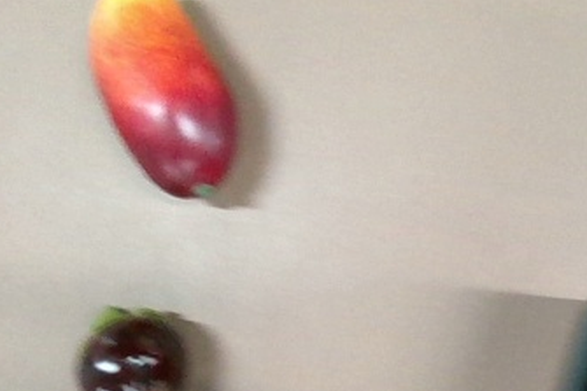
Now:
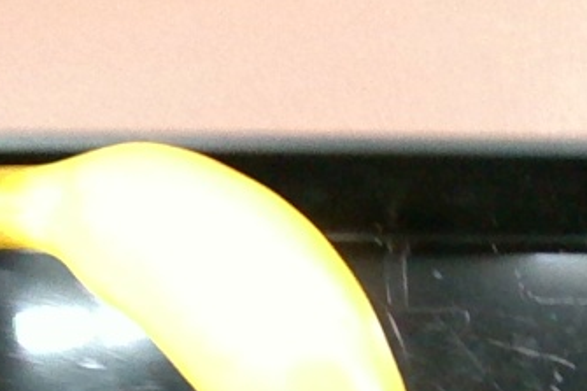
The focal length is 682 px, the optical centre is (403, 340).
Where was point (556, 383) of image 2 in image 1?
out of view
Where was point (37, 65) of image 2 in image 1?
out of view
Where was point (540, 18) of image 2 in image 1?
out of view
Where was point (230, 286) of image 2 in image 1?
out of view
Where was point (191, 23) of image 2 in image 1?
out of view
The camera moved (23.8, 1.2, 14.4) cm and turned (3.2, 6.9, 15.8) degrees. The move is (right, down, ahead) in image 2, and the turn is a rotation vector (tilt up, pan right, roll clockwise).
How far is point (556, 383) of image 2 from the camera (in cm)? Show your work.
In image 1: out of view, so can't triangulate
Estimated depth ≈ 24.0 cm
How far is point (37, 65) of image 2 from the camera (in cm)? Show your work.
In image 1: out of view, so can't triangulate
Estimated depth ≈ 23.8 cm
